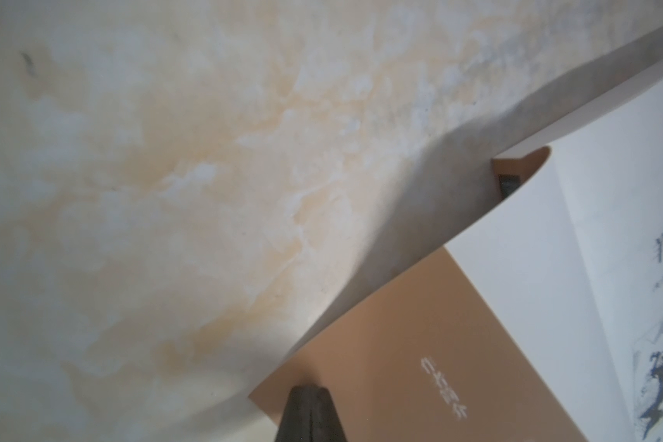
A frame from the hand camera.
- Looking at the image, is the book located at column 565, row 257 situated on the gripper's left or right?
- right
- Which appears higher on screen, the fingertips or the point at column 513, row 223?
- the point at column 513, row 223
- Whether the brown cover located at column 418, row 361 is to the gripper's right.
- yes
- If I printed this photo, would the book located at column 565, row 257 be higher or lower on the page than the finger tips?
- higher
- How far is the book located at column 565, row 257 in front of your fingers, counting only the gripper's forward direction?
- 0.6 inches
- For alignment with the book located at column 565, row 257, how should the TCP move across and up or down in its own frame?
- 3.7 inches to the right / 1.6 inches up
